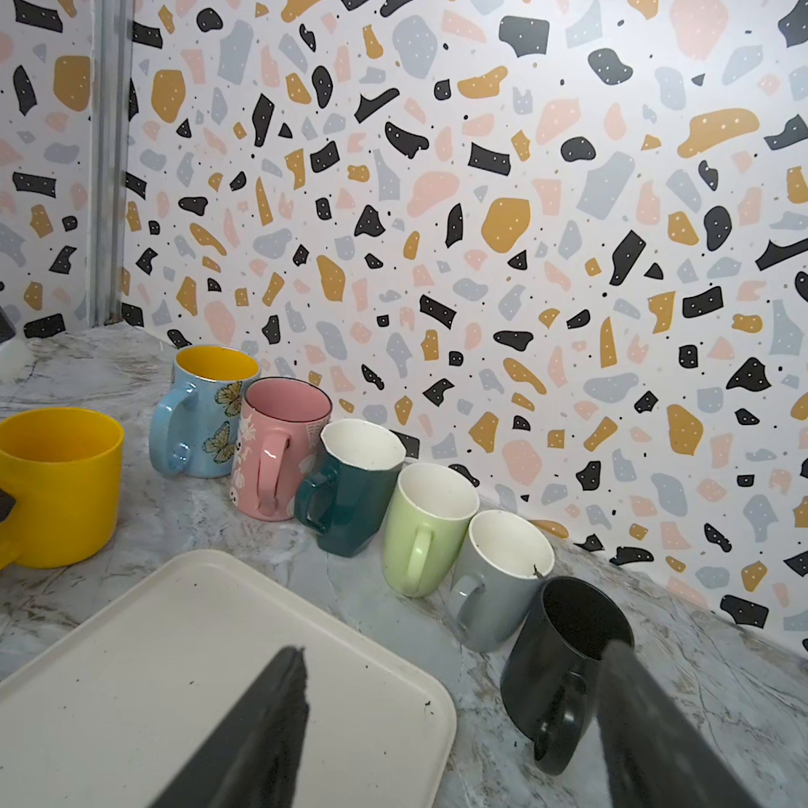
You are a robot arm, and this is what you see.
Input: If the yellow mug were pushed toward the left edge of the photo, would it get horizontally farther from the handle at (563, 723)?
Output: Yes.
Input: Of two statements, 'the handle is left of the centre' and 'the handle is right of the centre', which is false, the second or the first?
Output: The first.
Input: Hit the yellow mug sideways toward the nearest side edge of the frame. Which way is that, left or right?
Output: Left.
